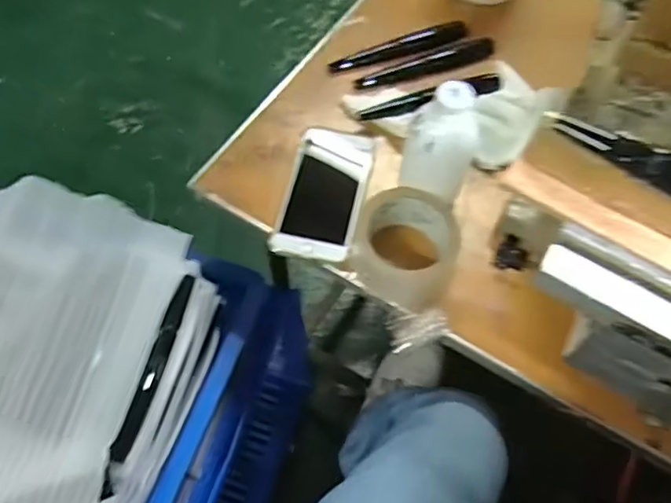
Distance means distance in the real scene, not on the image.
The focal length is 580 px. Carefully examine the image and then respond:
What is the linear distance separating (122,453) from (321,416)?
2.390 ft

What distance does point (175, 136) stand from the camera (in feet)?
4.650

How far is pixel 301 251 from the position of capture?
0.553 meters

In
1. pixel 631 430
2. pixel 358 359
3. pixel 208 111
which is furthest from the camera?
pixel 208 111

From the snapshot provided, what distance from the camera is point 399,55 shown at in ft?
2.270

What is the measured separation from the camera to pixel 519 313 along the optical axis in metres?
0.528

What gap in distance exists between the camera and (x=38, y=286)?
44.6cm

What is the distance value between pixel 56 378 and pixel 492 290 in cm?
37.7

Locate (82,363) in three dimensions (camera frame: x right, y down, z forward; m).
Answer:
(-0.198, 0.088, 0.450)

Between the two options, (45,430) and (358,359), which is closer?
(45,430)

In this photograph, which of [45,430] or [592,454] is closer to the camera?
[45,430]

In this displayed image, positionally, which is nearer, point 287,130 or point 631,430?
point 631,430

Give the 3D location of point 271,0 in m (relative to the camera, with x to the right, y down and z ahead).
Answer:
(-0.192, -0.753, 1.726)

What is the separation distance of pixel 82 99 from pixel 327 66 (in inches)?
44.23

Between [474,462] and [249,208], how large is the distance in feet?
1.097

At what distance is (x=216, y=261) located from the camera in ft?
2.063

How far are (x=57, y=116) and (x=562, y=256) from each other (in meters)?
1.522

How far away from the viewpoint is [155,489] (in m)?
0.549

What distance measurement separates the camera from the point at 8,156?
1.513m

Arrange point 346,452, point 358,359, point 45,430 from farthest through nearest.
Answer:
point 358,359, point 346,452, point 45,430

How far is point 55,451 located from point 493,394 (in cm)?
72.1

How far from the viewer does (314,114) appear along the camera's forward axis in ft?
2.142

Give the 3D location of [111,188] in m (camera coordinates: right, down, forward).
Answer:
(-0.567, -0.160, 1.454)
